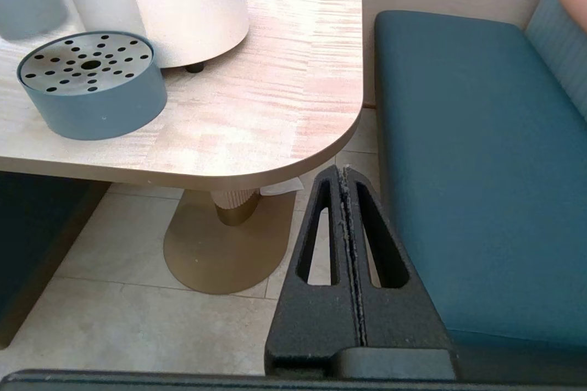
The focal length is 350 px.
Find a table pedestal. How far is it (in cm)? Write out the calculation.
Pixel: (226, 238)
Edge pixels: (165, 237), (287, 245)
Apparent size = sqrt((287 - 165)^2 + (245 - 237)^2) = 122 px
True size ≈ 38.4 cm
Distance = focal length * true size / apparent size = 350 * 38.4 / 122 = 110.2 cm
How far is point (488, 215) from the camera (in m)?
0.643
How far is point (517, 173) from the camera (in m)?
0.716
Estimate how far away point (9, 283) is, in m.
0.849
